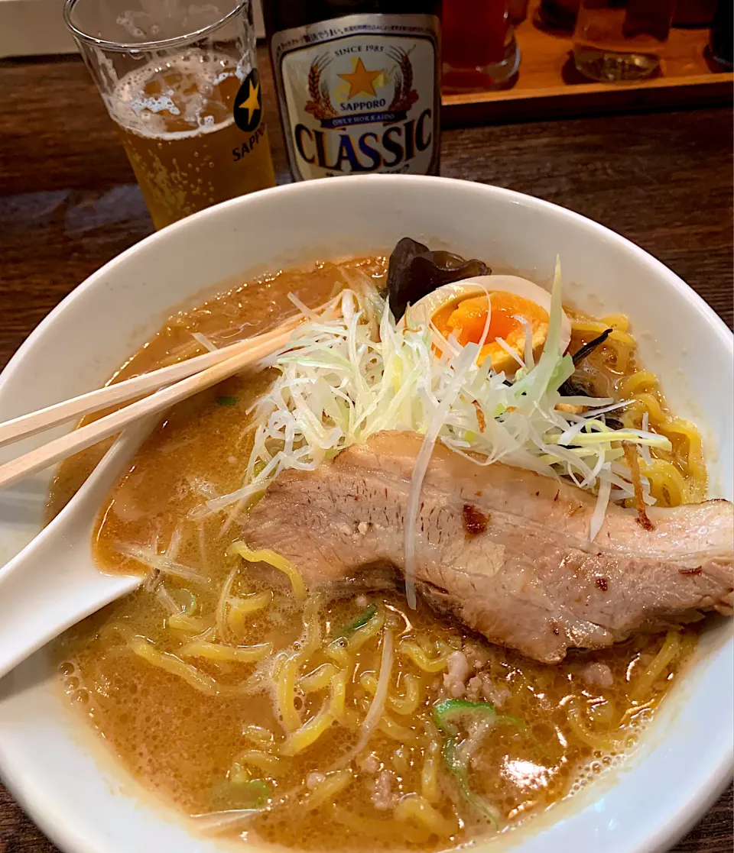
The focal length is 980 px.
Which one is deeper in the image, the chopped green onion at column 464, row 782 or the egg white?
The egg white

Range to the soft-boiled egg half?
About 12.5 inches

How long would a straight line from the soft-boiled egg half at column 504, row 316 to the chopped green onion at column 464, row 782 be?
About 5.6 inches

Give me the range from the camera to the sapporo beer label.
About 13.6 inches

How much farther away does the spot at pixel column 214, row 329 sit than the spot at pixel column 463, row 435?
About 2.6 inches

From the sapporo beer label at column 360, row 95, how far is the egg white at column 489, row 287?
About 3.4 inches

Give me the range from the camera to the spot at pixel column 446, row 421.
About 11.1 inches

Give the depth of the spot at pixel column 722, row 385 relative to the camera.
About 11.5 inches

